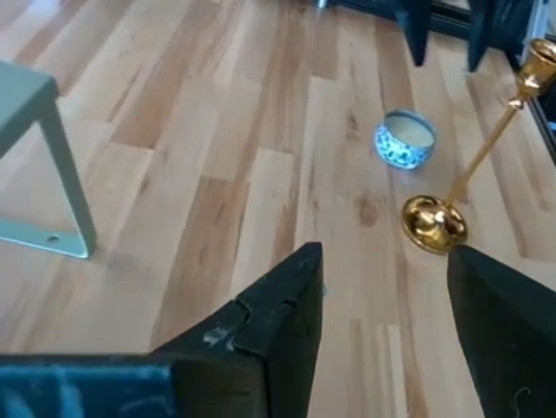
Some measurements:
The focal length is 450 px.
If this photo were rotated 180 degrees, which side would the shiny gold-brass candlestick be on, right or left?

left

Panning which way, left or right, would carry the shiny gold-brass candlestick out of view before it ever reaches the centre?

left

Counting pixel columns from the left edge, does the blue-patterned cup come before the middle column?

no

